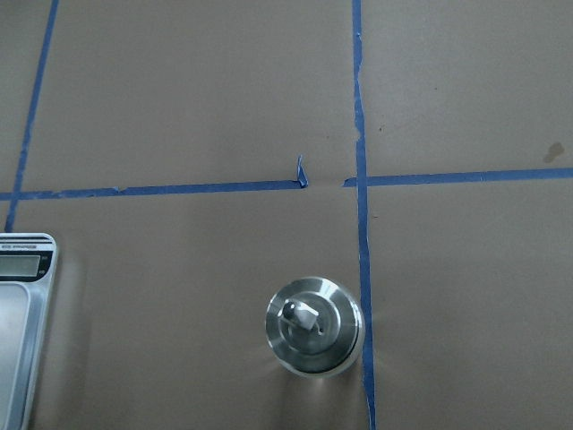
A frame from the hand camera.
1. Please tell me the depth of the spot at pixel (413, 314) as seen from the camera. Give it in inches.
14.8
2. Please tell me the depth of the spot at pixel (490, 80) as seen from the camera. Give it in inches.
16.9
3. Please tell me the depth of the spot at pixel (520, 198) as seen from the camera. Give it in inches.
15.4
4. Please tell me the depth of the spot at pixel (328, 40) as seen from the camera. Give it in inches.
18.6
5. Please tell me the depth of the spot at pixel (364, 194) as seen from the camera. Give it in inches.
16.4
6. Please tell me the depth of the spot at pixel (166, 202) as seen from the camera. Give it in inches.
17.5
